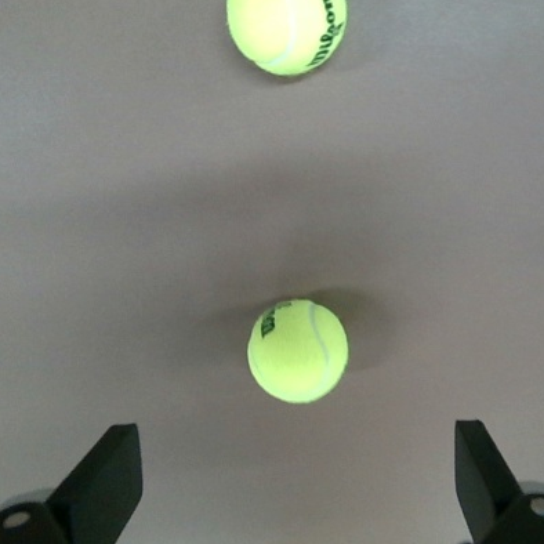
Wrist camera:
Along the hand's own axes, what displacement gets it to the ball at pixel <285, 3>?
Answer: Left: 13 mm, up: 167 mm and forward: 134 mm.
